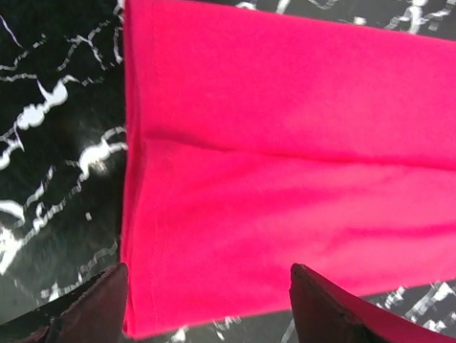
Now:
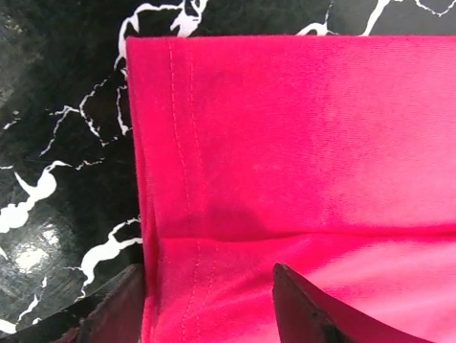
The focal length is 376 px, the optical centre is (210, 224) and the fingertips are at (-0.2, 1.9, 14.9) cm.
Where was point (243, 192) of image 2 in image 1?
[199, 112]
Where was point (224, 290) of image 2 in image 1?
[188, 186]
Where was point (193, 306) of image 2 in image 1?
[164, 197]
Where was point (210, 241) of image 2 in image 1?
[178, 146]
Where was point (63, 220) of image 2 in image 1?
[69, 123]
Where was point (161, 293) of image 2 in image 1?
[141, 182]
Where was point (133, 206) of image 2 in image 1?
[120, 117]
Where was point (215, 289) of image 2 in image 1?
[181, 185]
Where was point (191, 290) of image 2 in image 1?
[162, 183]
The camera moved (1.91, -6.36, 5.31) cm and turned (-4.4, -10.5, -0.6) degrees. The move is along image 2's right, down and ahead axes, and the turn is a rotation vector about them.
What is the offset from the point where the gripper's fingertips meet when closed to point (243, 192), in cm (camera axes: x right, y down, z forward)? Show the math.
Same point in image 1: (199, 112)
Lens distortion: small
With the camera's turn undone = (199, 112) rotated by (4.4, 10.5, 0.6) degrees = (270, 78)
Shift in y = 78 − 192 = -114 px
Pixels from centre = 78 − 224 = -146 px
Depth = (focal length × move down − pixels from centre × move ahead) ÷ shift = (376 × (-6.36) − (-146) × 5.31) ÷ (-114) = (-2391.36 − (-775.26)) ÷ (-114) = -1616.1 ÷ (-114) = 14.2 cm
Right of the camera = (x − centre x) × depth ÷ focal length = (243 − 210) × 14.2 ÷ 376 = 1.2 cm
Down from the camera = (y − centre y) × depth ÷ focal length = (192 − 224) × 14.2 ÷ 376 = -1.2 cm
Offset = (right, down, depth) − fingertips = (1.2, -1.2, 14.2) − (-0.2, 1.9, 14.9) = (1.4, -3.1, -0.7) cm
Would the fingertips close on that exact spot? no
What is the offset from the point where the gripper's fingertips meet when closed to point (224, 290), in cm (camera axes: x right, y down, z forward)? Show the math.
Same point in image 1: (188, 186)
Lens distortion: small
With the camera's turn undone = (188, 186) rotated by (4.4, 10.5, 0.6) degrees = (258, 156)
Shift in y = 156 − 290 = -134 px
Pixels from centre = 156 − 224 = -68 px
Depth = (focal length × move down − pixels from centre × move ahead) ÷ shift = (376 × (-6.36) − (-68) × 5.31) ÷ (-134) = (-2391.36 − (-361.08)) ÷ (-134) = -2030.28 ÷ (-134) = 15.2 cm
Right of the camera = (x − centre x) × depth ÷ focal length = (224 − 210) × 15.2 ÷ 376 = 0.6 cm
Down from the camera = (y − centre y) × depth ÷ focal length = (290 − 224) × 15.2 ÷ 376 = 2.7 cm
Offset = (right, down, depth) − fingertips = (0.6, 2.7, 15.2) − (-0.2, 1.9, 14.9) = (0.8, 0.8, 0.3) cm
Would the fingertips close on that exact spot? yes
